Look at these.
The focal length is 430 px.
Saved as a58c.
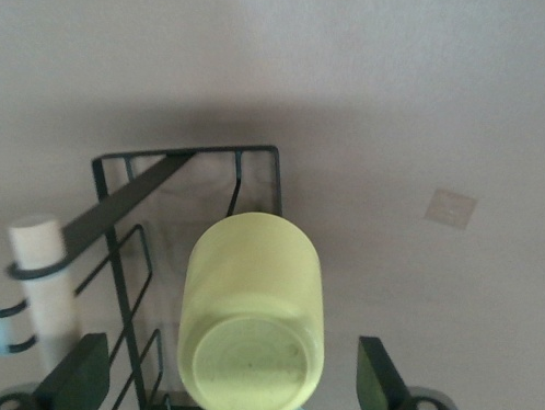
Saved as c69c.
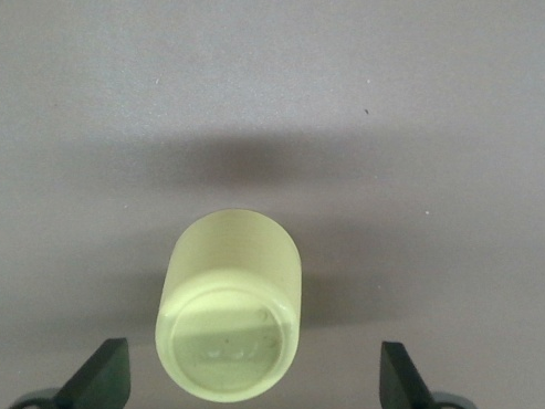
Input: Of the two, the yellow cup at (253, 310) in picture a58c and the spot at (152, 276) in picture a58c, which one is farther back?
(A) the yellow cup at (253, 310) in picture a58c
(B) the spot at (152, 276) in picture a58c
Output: (B)
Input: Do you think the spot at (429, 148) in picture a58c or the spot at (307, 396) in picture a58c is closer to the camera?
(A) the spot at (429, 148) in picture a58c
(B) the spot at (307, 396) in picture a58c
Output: (B)
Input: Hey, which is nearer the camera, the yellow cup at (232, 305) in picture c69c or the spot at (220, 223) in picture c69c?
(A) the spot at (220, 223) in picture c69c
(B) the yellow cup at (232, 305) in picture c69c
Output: (B)
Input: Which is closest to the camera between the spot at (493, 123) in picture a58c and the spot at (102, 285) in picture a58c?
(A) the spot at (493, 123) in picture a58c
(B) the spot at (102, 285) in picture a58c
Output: (A)
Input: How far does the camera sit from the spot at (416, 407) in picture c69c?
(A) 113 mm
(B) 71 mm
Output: (A)
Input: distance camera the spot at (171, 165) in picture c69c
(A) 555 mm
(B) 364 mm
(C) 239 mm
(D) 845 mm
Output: (C)
